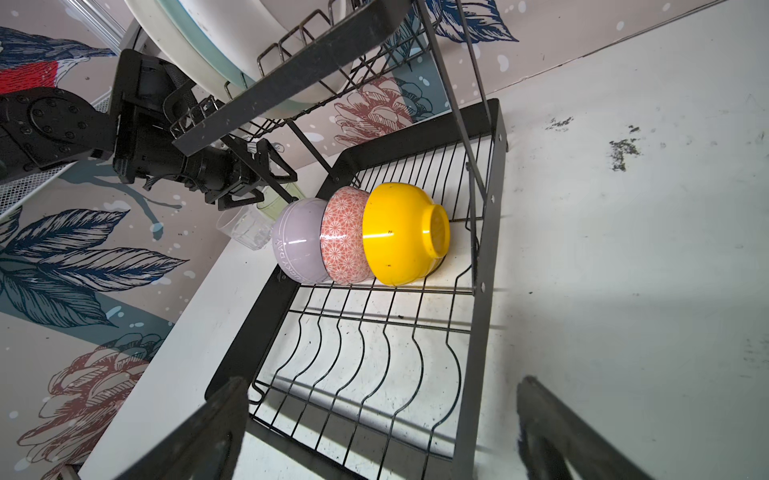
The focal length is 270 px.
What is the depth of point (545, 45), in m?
0.452
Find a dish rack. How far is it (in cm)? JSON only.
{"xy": [361, 361], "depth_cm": 28.7}
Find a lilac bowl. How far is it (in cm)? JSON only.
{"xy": [297, 224], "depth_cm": 33.4}
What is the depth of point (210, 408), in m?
0.078
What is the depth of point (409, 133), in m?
0.438
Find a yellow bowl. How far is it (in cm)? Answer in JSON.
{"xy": [407, 235], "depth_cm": 25.5}
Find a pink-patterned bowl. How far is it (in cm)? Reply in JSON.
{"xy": [343, 252], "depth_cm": 28.9}
